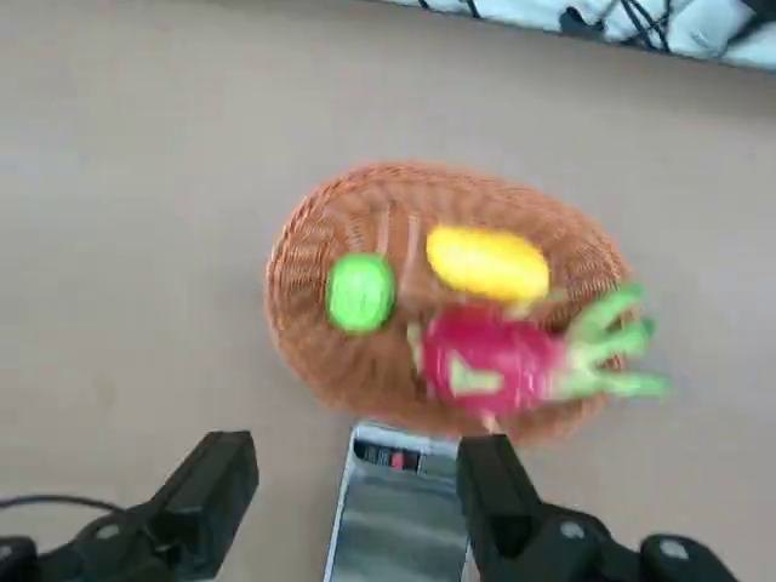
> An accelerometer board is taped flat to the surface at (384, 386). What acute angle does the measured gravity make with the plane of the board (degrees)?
34 deg
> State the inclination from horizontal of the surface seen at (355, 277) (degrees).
11 deg
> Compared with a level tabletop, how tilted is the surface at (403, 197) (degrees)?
66 deg
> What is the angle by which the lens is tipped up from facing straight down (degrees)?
5 deg
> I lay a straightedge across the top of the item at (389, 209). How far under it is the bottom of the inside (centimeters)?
5.7 centimeters
